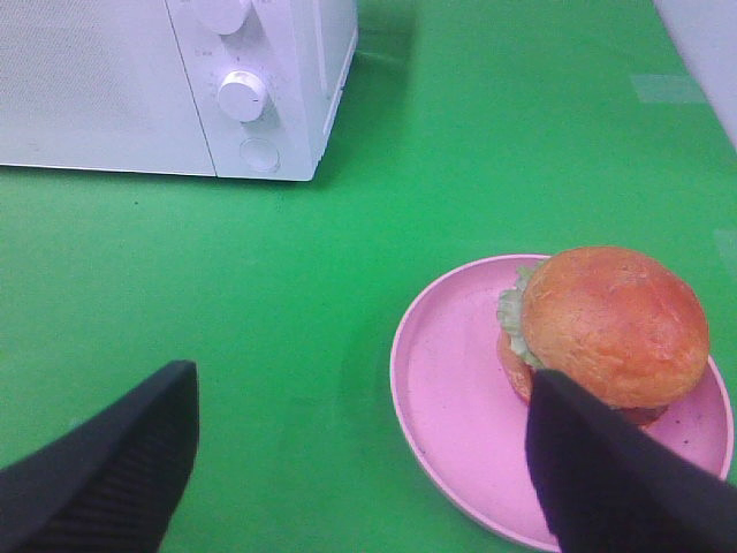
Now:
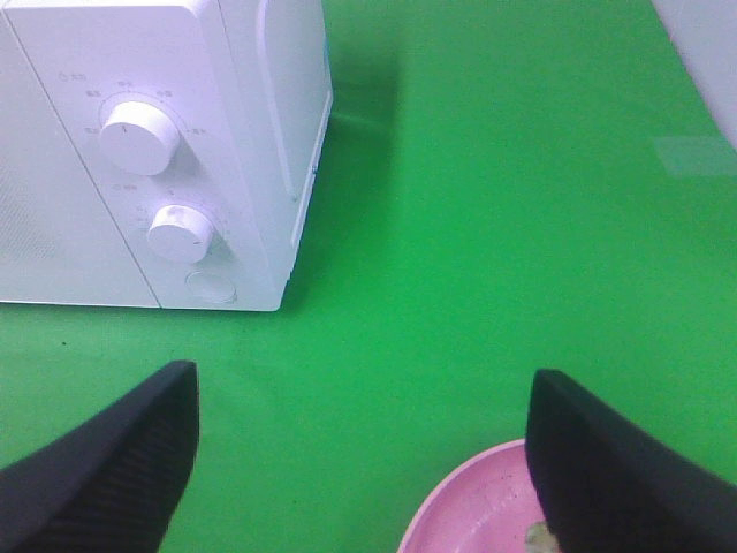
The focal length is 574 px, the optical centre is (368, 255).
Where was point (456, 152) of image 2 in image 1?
[462, 81]
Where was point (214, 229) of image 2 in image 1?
[268, 95]
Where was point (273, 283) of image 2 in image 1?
[310, 155]
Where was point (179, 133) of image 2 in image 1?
[251, 1]
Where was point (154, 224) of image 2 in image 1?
[224, 83]
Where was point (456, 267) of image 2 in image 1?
[458, 162]
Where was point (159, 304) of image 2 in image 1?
[216, 173]
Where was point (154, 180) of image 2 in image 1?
[227, 46]
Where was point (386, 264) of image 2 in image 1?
[399, 158]
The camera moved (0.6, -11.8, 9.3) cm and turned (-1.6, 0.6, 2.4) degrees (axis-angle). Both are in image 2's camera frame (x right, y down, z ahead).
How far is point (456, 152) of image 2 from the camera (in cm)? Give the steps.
Match in image 1: (462, 81)
Lens distortion: small
With the camera's turn undone = (462, 81) rotated by (1.6, -0.6, -2.4) degrees = (449, 60)
Parallax in y = 60 - 152 = -92 px
Pixels from centre = 60 - 255 = -195 px
Depth = (focal length * move down - pixels from centre * move ahead) / parallax = (574 * (-11.8) - (-195) * 9.3) / (-92) = (-6773.2 - (-1813.5)) / (-92) = -4959.7 / (-92) = 53.9 cm
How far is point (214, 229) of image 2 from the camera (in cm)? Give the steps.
Match in image 1: (268, 95)
Lens distortion: small
With the camera's turn undone = (268, 95) rotated by (1.6, -0.6, -2.4) degrees = (254, 82)
Parallax in y = 82 - 229 = -147 px
Pixels from centre = 82 - 255 = -173 px
Depth = (focal length * move down - pixels from centre * move ahead) / parallax = (574 * (-11.8) - (-173) * 9.3) / (-147) = (-6773.2 - (-1608.9)) / (-147) = -5164.3 / (-147) = 35.1 cm
